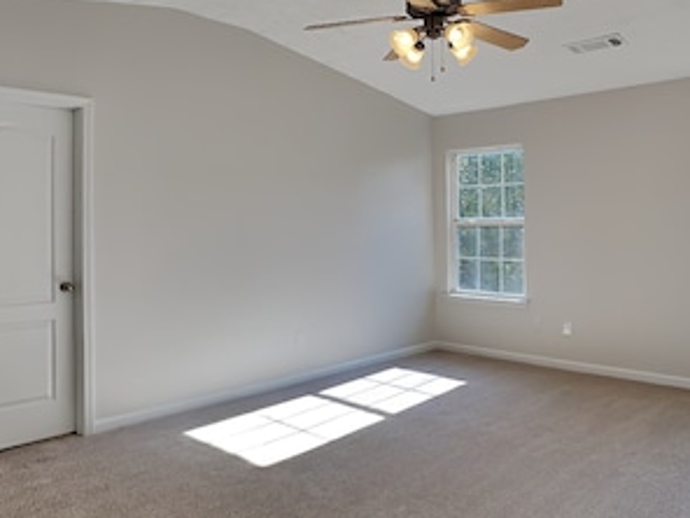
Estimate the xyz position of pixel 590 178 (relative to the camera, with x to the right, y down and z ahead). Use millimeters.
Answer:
(2126, -696, 5444)

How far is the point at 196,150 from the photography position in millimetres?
4647

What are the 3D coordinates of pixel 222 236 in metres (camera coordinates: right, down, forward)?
(-0.89, -0.17, 4.81)

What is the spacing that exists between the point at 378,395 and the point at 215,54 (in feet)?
9.18

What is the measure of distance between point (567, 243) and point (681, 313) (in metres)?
1.10

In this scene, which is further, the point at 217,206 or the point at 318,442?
the point at 217,206

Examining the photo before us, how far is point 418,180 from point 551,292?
1698mm

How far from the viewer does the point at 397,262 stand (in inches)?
244

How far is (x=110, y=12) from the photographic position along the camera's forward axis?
4153 mm

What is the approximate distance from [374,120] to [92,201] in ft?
9.02

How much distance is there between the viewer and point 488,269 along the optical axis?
6.37 meters

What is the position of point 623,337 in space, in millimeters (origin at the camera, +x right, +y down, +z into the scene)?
(2340, 647, 5322)

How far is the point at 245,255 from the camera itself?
497cm

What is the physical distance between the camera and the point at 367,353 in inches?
233

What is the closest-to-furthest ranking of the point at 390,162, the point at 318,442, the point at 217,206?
1. the point at 318,442
2. the point at 217,206
3. the point at 390,162

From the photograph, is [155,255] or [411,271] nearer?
[155,255]

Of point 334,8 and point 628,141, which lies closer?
point 334,8

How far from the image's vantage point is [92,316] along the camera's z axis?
4160 millimetres

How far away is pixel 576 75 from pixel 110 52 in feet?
11.4

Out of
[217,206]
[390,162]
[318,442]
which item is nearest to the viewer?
[318,442]

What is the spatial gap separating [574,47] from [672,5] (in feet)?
2.67

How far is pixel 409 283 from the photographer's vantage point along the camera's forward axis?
250 inches

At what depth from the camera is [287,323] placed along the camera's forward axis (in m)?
5.28
